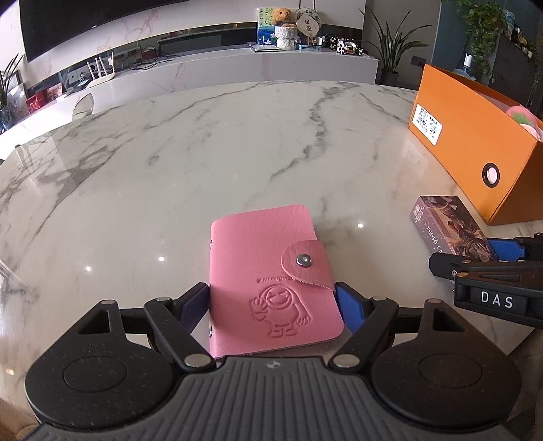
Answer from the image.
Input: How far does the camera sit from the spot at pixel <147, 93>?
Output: The distance from the camera to the spot at pixel <147, 93> is 1201 mm.
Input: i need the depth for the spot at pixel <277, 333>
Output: Looking through the camera, the spot at pixel <277, 333> is about 117 mm away.
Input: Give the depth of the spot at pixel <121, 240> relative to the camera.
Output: From where the picture was taken, the spot at pixel <121, 240> is about 194 mm away.
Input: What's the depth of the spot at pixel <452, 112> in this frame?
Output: The distance between the camera and the spot at pixel <452, 112> comes out to 233 mm.
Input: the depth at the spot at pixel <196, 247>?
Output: In this image, the depth of the spot at pixel <196, 247> is roughly 191 mm.
